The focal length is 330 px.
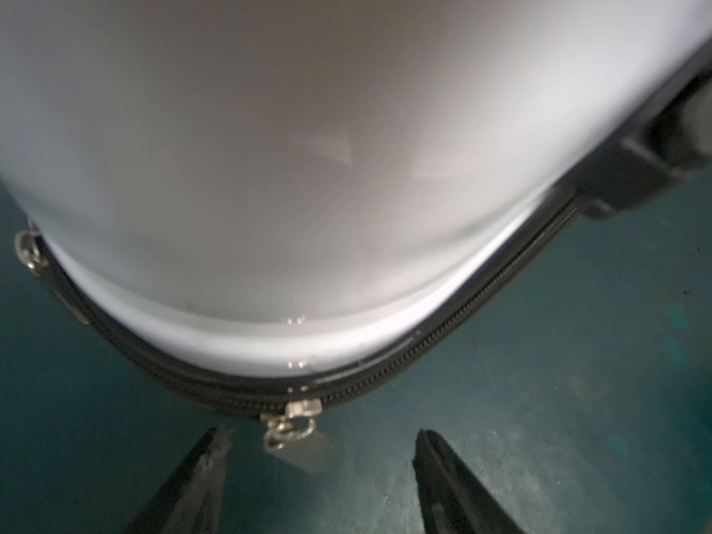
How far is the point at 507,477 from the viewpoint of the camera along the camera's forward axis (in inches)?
7.64

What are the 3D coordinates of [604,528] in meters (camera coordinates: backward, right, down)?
(-0.194, 0.135, 0.135)

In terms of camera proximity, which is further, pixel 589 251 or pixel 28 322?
pixel 589 251

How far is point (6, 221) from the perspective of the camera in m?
0.19

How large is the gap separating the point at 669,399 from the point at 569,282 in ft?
0.29

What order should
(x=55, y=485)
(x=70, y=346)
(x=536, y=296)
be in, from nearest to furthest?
(x=55, y=485) < (x=70, y=346) < (x=536, y=296)

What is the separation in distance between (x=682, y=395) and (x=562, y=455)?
102 mm

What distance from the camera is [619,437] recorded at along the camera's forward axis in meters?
0.22

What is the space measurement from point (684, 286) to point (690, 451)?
0.384 ft

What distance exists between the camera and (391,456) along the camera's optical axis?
0.608 feet

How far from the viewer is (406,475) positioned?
0.18m

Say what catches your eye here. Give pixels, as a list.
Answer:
- zippers (451, 324)

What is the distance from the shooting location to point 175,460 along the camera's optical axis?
16.2cm

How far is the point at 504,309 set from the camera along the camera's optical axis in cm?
23.8

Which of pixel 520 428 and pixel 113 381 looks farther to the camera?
pixel 520 428

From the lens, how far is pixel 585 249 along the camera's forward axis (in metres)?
0.28

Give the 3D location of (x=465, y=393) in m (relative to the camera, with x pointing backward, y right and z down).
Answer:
(-0.209, 0.066, 0.073)

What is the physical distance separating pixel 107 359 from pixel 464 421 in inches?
8.31
